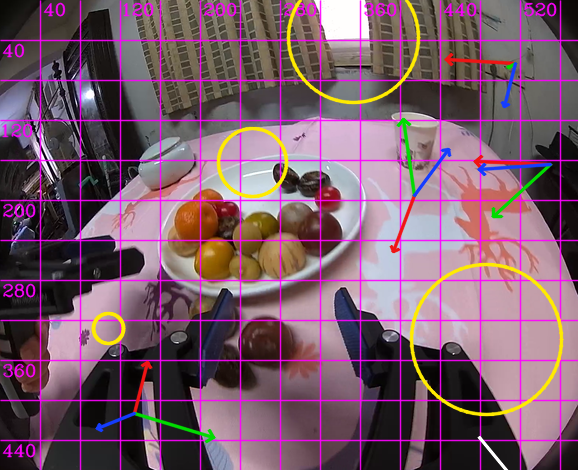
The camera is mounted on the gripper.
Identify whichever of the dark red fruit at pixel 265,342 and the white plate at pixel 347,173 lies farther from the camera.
The white plate.
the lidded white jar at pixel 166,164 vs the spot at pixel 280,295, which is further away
The lidded white jar at pixel 166,164.
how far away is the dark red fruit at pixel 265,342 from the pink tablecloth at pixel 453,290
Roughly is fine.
17cm.
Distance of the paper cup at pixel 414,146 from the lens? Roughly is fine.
26cm.
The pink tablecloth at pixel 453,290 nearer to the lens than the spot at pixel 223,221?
Yes.
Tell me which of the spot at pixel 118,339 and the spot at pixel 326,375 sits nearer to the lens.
The spot at pixel 326,375.
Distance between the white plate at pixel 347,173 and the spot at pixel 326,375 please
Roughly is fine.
23cm.
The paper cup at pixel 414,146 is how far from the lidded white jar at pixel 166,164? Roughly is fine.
46cm.
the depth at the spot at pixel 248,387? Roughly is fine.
14cm.
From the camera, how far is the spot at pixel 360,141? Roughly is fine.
39cm.
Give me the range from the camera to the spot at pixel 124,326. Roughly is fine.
20cm.
